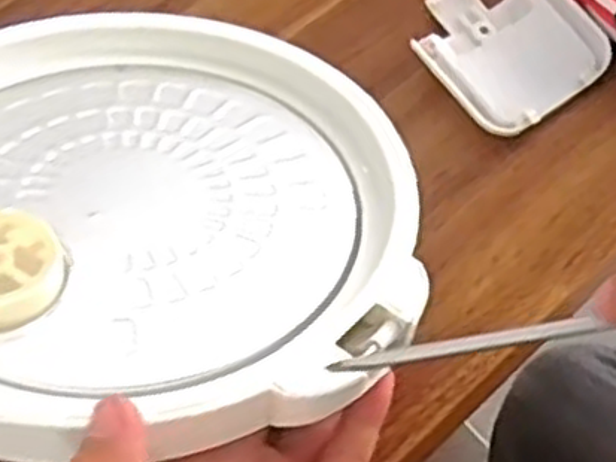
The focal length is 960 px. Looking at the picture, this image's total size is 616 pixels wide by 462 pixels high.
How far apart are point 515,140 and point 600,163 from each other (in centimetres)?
3.7

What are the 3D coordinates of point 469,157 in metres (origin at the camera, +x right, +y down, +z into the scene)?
(0.068, -0.031, 0.401)

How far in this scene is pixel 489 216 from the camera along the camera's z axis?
0.383m

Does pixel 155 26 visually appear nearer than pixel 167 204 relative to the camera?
No

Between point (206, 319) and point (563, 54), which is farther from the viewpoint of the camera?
point (563, 54)

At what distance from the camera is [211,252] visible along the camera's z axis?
33.5cm

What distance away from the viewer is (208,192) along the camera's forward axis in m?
0.356

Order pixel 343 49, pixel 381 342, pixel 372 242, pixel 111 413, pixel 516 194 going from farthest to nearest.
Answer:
pixel 343 49 > pixel 516 194 > pixel 372 242 > pixel 381 342 > pixel 111 413

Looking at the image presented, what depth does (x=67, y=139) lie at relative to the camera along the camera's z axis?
1.224ft

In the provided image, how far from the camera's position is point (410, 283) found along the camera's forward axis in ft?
1.036

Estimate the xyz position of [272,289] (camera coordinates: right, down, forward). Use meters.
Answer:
(-0.012, 0.020, 0.325)

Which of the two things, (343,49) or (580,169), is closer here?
(580,169)

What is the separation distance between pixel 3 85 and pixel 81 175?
6.0 centimetres

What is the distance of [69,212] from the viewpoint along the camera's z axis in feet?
1.126

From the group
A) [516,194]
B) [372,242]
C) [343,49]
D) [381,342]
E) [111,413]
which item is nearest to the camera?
[111,413]

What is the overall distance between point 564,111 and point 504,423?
0.301 m

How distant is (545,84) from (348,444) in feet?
0.595

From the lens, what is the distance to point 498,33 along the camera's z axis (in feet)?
1.379

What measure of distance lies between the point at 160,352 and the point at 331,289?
0.196 feet

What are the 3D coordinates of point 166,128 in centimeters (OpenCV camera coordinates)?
(-5.5, -4.0, 38.3)

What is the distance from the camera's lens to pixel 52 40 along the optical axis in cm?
40.3

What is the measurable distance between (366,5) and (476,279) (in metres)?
0.150

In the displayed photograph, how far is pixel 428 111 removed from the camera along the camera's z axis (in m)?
0.408
